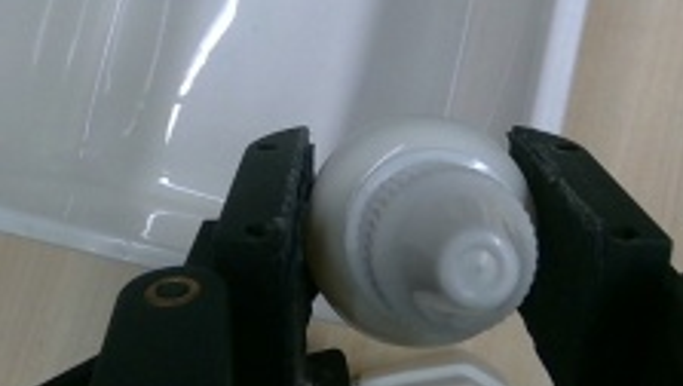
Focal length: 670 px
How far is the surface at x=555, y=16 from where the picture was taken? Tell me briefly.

Looks like 14.7 cm.

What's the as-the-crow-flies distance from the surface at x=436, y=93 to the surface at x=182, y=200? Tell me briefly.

Approximately 11.6 cm.

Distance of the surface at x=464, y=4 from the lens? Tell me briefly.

Its depth is about 27.9 cm.

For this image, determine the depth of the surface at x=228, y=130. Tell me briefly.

Depth: 28.2 cm.

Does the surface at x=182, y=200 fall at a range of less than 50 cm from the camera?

yes

